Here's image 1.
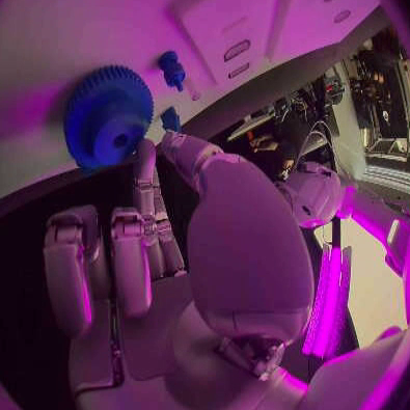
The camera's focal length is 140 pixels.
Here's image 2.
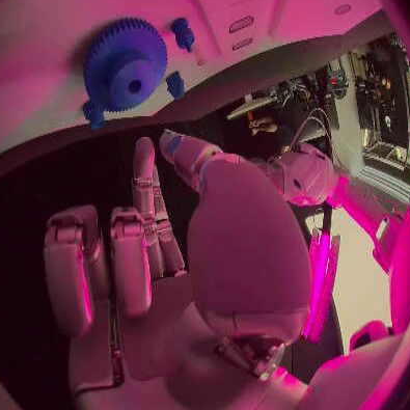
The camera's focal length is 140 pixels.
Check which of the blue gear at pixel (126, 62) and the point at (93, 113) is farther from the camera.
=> point at (93, 113)
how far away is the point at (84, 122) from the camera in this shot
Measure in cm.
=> 11.3
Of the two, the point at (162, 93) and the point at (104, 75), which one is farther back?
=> point at (162, 93)
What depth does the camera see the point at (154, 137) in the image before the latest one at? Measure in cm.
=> 19.7
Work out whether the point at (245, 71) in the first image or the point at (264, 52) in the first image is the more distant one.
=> point at (245, 71) in the first image
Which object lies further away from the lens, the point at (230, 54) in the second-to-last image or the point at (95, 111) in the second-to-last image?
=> point at (230, 54) in the second-to-last image
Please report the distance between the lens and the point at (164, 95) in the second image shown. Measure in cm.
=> 18.1
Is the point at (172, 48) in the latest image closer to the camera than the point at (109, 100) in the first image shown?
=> No
